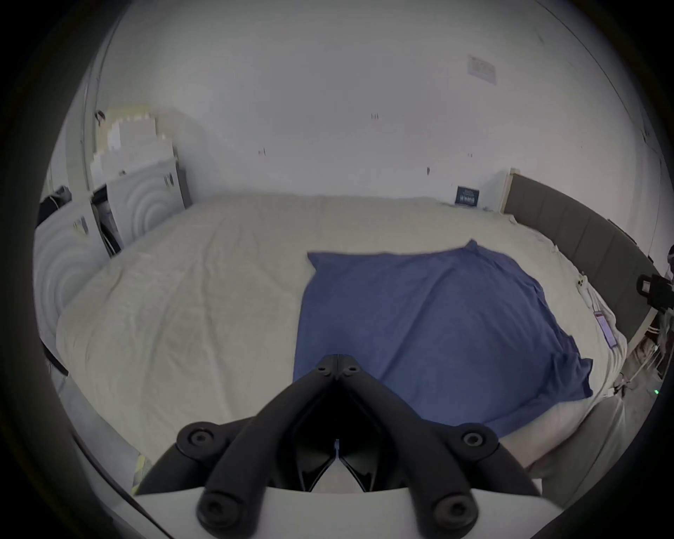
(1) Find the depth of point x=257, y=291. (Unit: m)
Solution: around 0.386 m
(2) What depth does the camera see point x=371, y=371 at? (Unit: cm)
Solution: around 25.7 cm
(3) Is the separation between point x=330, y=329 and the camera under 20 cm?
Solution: no
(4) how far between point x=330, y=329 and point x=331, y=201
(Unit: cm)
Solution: around 73.5 cm
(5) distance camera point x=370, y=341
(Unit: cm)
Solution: around 30.1 cm
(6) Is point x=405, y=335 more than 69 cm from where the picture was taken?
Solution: no
